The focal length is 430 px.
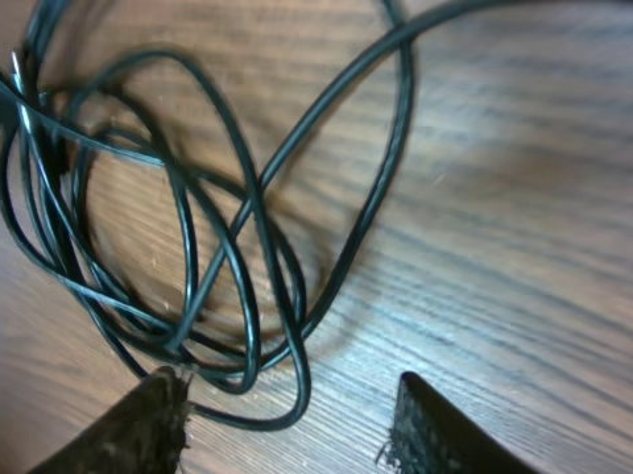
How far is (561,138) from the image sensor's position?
11.8cm

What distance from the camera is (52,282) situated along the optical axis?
9.33 inches

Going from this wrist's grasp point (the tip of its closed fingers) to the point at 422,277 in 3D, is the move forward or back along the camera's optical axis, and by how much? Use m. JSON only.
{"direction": "forward", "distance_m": 0.052}

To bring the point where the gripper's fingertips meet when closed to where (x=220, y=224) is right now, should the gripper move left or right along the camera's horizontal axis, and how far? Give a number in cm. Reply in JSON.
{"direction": "left", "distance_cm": 3.1}

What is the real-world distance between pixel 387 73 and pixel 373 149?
0.076 ft

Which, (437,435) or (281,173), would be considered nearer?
(437,435)

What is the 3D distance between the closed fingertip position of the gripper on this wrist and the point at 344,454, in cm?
11.3

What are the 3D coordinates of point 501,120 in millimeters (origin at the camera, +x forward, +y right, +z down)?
(122, 52, -33)

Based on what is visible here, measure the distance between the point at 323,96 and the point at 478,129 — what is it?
1.89 inches

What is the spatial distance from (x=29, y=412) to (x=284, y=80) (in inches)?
12.39

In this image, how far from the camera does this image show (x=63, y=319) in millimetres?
244

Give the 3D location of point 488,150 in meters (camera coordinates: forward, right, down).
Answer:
(0.126, 0.050, -0.025)

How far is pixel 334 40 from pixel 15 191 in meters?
0.195

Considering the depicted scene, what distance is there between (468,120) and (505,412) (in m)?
0.100

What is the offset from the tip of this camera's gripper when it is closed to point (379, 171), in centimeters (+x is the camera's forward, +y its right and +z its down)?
(4.5, 2.5, -5.6)

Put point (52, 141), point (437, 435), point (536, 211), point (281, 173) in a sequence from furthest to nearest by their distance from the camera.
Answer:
point (52, 141) → point (281, 173) → point (536, 211) → point (437, 435)

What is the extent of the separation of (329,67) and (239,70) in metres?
0.034

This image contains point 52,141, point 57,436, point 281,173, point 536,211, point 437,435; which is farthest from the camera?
point 57,436

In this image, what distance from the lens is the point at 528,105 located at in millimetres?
118

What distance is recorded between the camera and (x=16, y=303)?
260 mm

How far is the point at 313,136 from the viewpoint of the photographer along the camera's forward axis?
0.477ft

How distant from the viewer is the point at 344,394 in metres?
0.177

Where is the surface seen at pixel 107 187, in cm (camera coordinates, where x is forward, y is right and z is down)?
(19.3, -9.7, -2.3)

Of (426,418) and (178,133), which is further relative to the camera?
(178,133)

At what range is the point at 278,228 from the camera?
0.163 meters

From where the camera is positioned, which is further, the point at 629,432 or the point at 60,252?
the point at 60,252

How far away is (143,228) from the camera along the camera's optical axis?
192 millimetres
